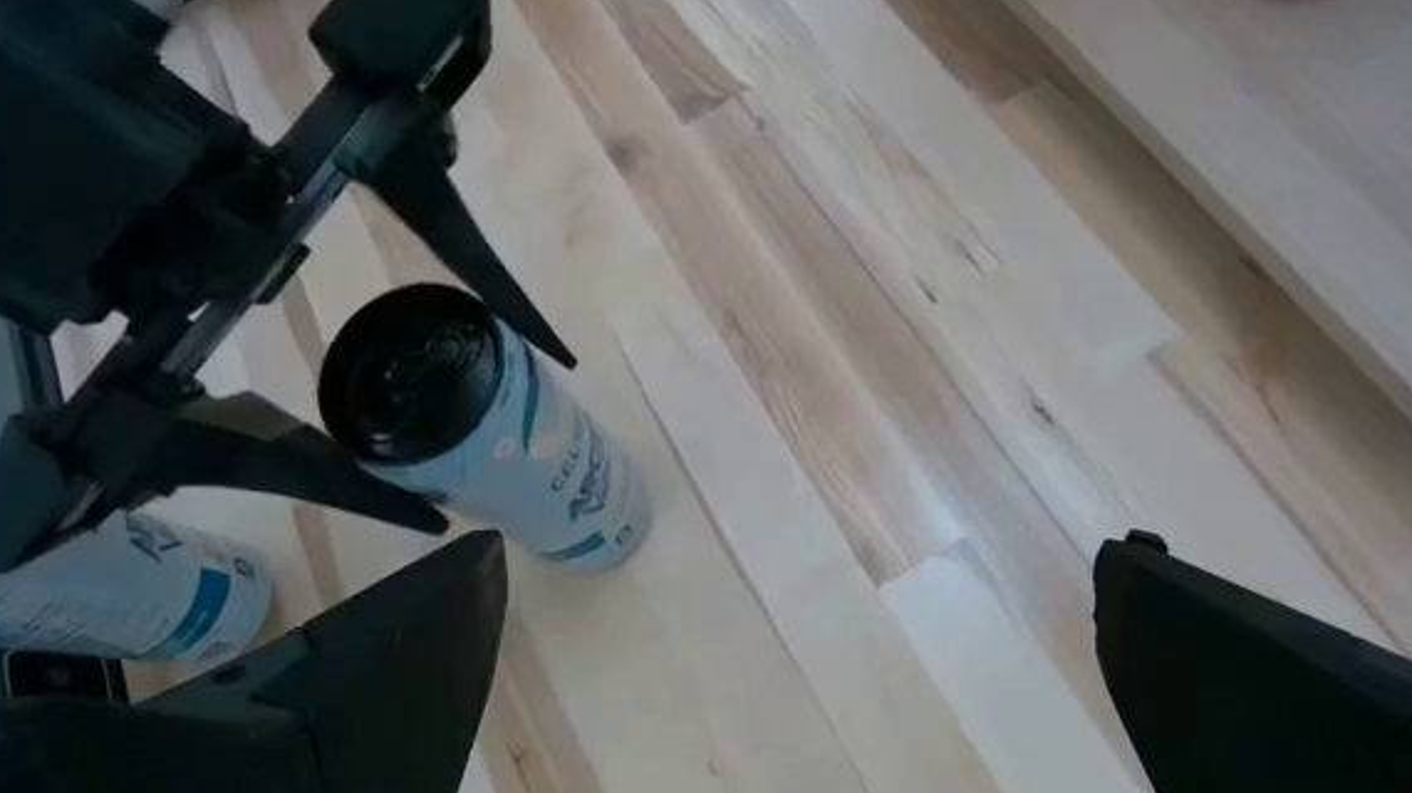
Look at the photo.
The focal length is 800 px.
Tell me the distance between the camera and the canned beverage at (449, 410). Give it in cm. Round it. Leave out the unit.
22
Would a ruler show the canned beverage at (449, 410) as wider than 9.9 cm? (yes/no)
no
